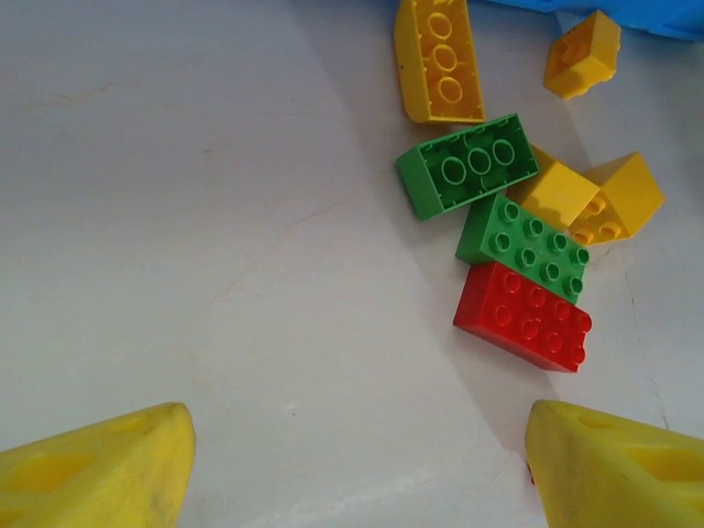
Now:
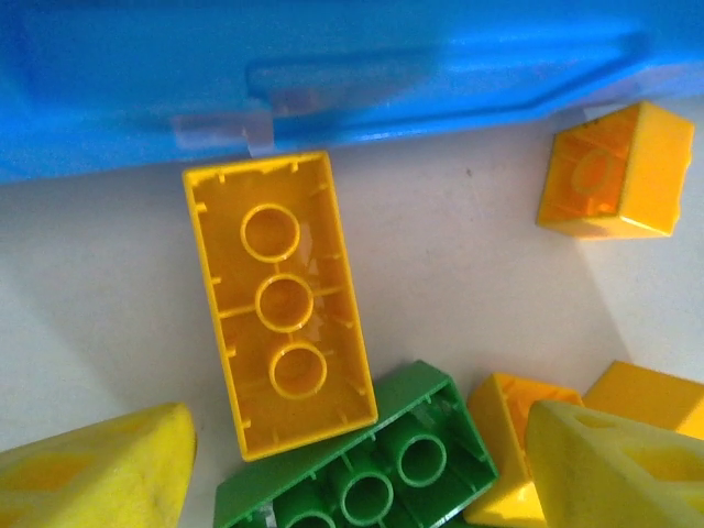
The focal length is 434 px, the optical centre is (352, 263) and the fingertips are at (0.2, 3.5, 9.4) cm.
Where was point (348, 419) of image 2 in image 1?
[473, 117]
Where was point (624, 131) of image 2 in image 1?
[588, 28]
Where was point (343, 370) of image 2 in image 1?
[469, 96]
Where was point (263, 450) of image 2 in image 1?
[438, 116]
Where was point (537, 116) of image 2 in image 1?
[550, 10]
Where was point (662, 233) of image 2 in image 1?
[609, 73]
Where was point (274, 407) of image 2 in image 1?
[440, 102]
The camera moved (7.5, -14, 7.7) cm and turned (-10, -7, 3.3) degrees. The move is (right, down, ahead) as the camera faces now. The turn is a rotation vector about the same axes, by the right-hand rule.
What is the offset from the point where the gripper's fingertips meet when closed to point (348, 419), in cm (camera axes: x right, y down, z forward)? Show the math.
Match in image 1: (473, 117)
Lens distortion: small
Without the rotation = (473, 117) rotated by (10, 7, -3.3) degrees = (533, 8)
Disparity in y = 8 - 419 = -411 px
Pixels from centre = 8 - 263 = -255 px
Depth = (focal length * move down - pixels from centre * move ahead) / disparity = (434 * (-14) - (-255) * 7.7) / (-411) = (-6076 - (-1963.5)) / (-411) = -4112.5 / (-411) = 10.0 cm
Right of the camera = (x - centre x) * depth / focal length = (348 - 352) * 10.0 / 434 = -0.1 cm
Down from the camera = (y - centre y) * depth / focal length = (419 - 263) * 10.0 / 434 = 3.6 cm
Offset = (right, down, depth) - fingertips = (-0.1, 3.6, 10.0) - (0.2, 3.5, 9.4) = (-0.3, 0.1, 0.6) cm
Would the fingertips close on that exact spot? maybe
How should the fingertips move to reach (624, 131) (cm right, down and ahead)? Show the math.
Match in image 1: (588, 28)
Lens distortion: small
Without the rotation = (588, 28) rotated by (10, 7, -3.3) degrees = (680, -127)
Disparity in y = -127 - 131 = -258 px
Pixels from centre = -127 - 263 = -390 px
Depth = (focal length * move down - pixels from centre * move ahead) / disparity = (434 * (-14) - (-390) * 7.7) / (-258) = (-6076 - (-3003)) / (-258) = -3073 / (-258) = 11.9 cm
Right of the camera: about 7.6 cm
Down from the camera: about -3.7 cm
Offset = (right, down, depth) - fingertips = (7.6, -3.7, 11.9) - (0.2, 3.5, 9.4) = (7.4, -7.2, 2.5) cm
Would the fingertips close on that exact spot? no
